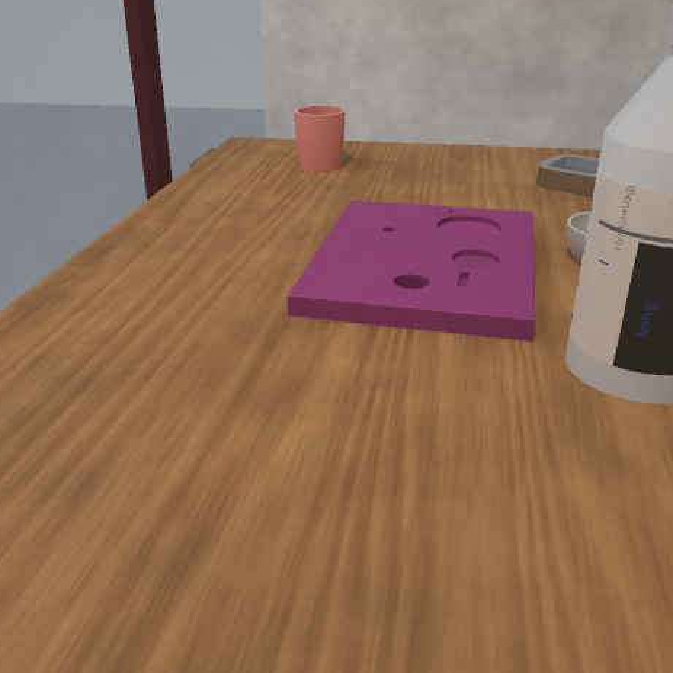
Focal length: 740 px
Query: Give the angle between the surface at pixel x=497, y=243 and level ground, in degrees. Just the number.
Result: 2
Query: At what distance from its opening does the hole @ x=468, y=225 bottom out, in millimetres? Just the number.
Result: 4
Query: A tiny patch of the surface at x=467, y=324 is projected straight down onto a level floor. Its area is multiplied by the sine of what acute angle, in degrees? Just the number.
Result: 0
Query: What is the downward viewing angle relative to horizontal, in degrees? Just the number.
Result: 28
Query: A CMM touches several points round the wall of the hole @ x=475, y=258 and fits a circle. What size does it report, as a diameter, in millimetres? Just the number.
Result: 29
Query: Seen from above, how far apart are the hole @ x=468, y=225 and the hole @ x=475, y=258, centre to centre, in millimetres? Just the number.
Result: 59
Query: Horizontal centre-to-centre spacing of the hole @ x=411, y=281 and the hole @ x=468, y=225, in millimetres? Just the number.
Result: 105
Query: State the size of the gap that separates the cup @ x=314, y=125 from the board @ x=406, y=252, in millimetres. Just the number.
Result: 124
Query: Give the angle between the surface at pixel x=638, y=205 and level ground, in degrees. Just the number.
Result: 90
